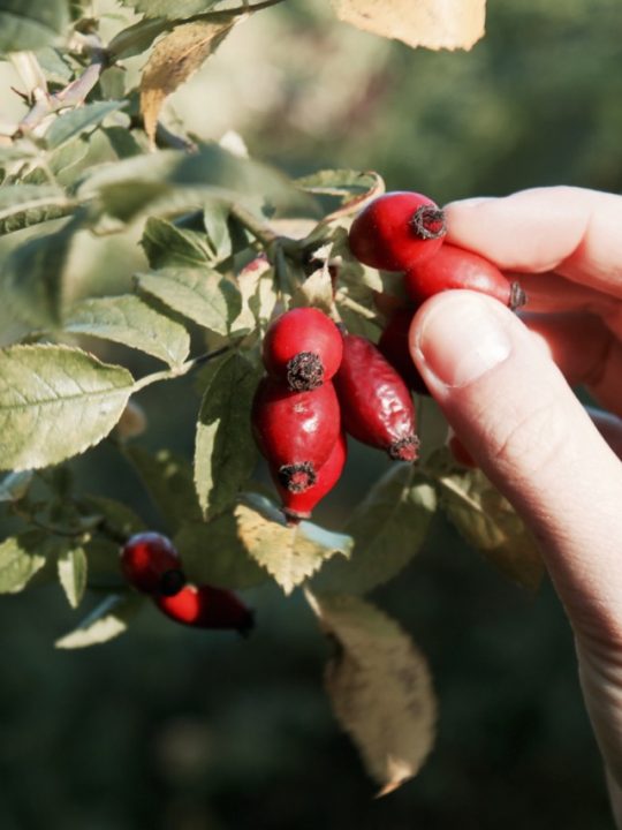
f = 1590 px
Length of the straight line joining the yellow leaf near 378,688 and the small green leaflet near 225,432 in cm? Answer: My estimate is 6.8 cm.
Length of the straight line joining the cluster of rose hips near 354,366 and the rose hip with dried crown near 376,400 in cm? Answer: My estimate is 0.6 cm.
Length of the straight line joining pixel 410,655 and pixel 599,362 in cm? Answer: My estimate is 11.2 cm.
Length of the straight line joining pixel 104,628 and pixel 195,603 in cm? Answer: My estimate is 1.8 cm.
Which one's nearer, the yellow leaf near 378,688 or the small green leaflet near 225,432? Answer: Looks like the small green leaflet.
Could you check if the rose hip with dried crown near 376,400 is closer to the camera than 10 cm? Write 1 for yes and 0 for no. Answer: 0
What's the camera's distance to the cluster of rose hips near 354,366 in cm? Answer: Around 23.9 cm.
